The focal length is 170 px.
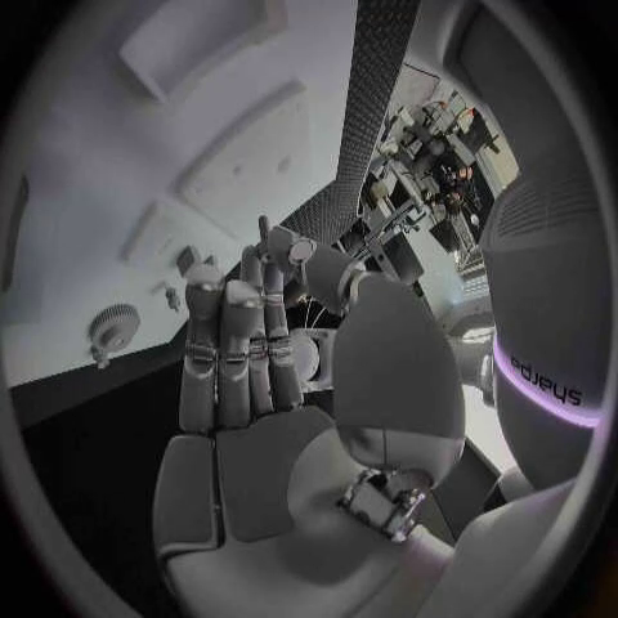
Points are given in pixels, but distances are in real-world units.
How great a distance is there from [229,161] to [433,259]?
133.07 inches

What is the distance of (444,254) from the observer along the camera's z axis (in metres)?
2.407

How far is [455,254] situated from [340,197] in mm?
3253

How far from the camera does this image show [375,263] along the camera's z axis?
1154 millimetres

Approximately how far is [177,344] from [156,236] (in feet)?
1.004

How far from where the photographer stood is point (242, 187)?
0.139 m

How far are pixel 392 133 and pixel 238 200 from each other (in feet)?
8.140

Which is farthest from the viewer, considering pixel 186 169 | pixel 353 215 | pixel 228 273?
pixel 353 215

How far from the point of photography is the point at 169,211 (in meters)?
0.103

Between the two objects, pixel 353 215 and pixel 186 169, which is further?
pixel 353 215

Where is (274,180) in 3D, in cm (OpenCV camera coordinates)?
(-3.3, -10.6, 16.4)

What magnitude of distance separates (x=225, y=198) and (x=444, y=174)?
2886mm

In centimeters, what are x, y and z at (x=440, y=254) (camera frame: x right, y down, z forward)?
(234.7, -72.6, 243.8)

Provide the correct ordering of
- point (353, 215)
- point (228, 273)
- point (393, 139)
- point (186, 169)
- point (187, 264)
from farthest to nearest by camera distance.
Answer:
point (393, 139) → point (353, 215) → point (228, 273) → point (187, 264) → point (186, 169)

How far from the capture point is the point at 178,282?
0.177 metres

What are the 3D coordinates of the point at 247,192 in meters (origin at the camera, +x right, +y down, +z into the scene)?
(-0.057, -0.089, 0.150)

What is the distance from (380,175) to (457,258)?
243.4 centimetres

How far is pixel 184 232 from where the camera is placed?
0.429ft

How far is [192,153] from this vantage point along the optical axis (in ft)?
0.275

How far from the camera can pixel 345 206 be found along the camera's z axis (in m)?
0.387

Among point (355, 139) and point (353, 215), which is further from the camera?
point (353, 215)

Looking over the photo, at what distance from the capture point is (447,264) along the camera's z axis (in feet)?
7.989
